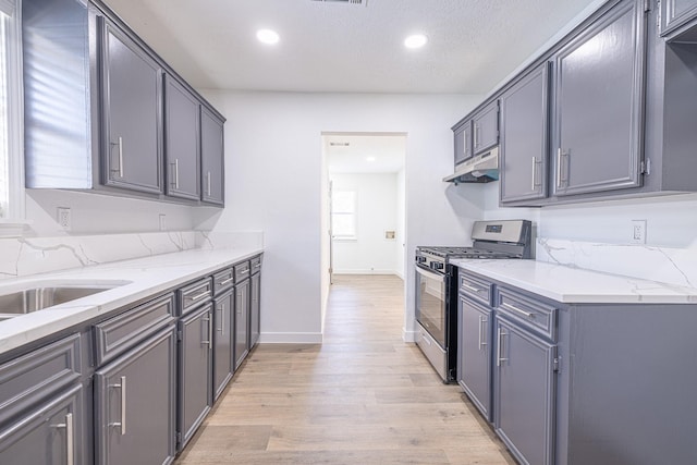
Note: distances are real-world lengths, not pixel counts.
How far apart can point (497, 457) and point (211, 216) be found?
9.70 ft

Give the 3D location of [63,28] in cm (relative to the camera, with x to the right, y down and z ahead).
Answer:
(-134, -96, 146)

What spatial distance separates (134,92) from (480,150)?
249 cm

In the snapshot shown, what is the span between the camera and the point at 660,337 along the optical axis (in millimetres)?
1175

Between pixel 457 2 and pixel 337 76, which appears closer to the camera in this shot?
pixel 457 2

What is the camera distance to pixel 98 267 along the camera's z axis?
1778 mm

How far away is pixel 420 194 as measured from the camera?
10.5 feet

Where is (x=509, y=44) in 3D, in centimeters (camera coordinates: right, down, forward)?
(121, -141, 231)

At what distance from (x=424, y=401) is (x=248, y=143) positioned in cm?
277

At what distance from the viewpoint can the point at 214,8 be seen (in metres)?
1.94

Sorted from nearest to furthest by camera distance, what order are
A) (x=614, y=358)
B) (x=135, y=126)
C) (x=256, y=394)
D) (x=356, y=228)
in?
(x=614, y=358)
(x=135, y=126)
(x=256, y=394)
(x=356, y=228)

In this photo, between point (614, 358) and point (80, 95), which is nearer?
point (614, 358)

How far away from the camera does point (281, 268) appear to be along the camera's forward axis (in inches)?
125

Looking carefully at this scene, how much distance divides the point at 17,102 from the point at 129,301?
1220 mm

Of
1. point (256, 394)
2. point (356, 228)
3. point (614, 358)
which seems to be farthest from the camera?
point (356, 228)

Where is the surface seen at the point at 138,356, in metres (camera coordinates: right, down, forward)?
(-0.83, 0.49, 1.22)

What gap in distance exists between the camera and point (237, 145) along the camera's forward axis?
3123mm

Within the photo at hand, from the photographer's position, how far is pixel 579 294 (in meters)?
1.19

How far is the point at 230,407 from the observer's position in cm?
206

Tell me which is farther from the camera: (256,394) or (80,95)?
(256,394)

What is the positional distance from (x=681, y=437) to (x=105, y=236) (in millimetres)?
3004

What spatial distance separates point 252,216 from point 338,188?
4653 mm

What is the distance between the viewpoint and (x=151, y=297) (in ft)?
4.29
